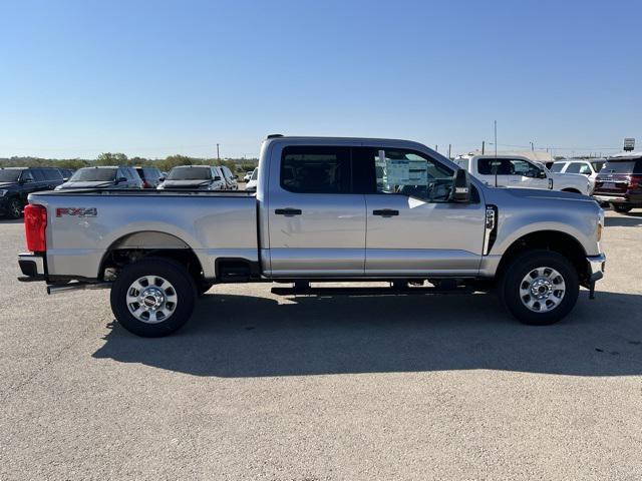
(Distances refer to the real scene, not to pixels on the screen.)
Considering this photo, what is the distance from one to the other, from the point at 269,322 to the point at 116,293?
1699mm

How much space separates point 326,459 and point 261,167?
328 centimetres

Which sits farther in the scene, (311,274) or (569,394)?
(311,274)

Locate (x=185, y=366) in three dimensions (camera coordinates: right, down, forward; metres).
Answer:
(-1.24, 1.15, 4.38)

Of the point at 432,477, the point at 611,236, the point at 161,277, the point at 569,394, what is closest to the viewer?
the point at 432,477

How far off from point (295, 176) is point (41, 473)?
349 cm

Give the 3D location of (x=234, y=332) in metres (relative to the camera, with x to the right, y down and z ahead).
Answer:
(-0.96, 1.01, 5.29)

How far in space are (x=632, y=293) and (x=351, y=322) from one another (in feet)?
14.2

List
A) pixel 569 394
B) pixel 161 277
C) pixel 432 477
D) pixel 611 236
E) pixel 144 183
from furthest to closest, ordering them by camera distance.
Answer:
pixel 144 183 → pixel 611 236 → pixel 161 277 → pixel 569 394 → pixel 432 477

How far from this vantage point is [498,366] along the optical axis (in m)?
4.30

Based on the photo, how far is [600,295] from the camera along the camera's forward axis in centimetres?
680

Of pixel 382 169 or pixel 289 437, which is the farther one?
pixel 382 169

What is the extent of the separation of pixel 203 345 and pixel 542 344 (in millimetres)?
3439

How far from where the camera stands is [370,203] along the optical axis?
5.18m

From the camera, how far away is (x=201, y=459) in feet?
9.70

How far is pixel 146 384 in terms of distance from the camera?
402 cm

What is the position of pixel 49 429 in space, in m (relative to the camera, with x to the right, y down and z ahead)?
(-1.88, 1.31, 3.32)

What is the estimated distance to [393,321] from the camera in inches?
221

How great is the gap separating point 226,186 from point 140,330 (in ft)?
46.2

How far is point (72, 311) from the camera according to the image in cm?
613

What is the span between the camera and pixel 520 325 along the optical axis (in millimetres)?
5449

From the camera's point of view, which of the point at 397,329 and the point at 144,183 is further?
the point at 144,183

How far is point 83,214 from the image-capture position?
4887 millimetres
